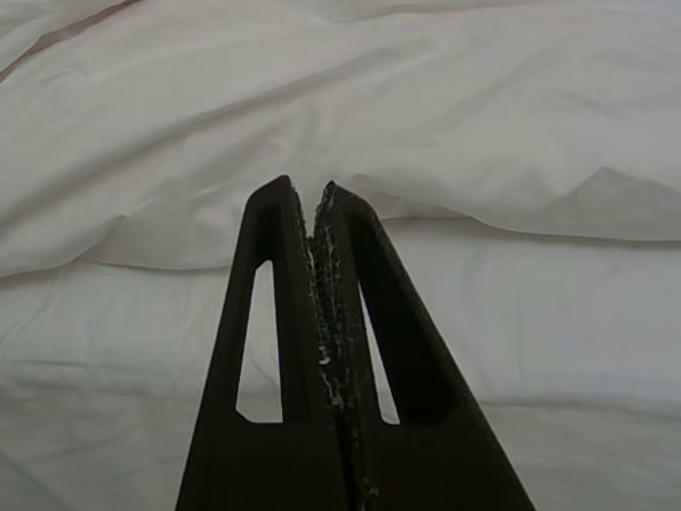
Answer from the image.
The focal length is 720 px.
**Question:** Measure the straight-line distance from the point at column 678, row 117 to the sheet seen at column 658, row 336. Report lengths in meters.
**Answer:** Somewhere around 0.12 m.

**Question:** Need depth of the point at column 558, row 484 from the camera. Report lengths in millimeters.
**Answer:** I'd estimate 421 mm.

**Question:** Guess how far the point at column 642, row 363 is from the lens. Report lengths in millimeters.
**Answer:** The point at column 642, row 363 sits about 401 mm away.

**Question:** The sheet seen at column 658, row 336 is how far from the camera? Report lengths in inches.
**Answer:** 16 in or so.

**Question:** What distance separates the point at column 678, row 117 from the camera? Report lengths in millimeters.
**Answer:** The point at column 678, row 117 sits about 412 mm away.

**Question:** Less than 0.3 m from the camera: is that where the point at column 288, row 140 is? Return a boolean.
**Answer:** False

